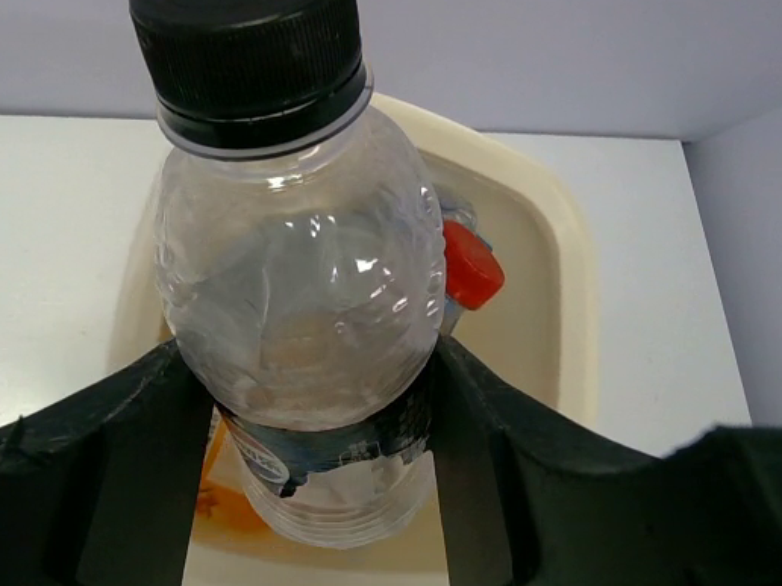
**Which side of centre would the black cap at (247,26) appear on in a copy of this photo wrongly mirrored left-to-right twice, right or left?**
left

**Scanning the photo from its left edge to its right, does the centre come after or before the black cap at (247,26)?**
after

